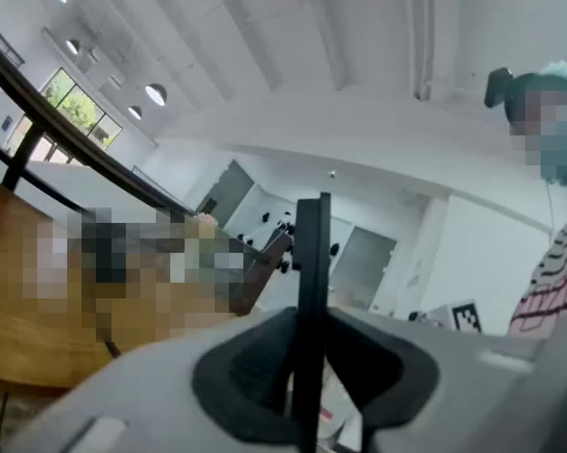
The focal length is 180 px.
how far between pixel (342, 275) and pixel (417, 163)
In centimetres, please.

about 265.1 cm

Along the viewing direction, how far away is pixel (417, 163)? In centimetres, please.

about 139.2 cm

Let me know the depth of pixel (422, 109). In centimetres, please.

about 161.0 cm

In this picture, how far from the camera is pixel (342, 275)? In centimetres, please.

about 350.0 cm

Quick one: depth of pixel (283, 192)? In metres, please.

about 4.689 m

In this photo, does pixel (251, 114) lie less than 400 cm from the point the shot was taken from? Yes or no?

yes

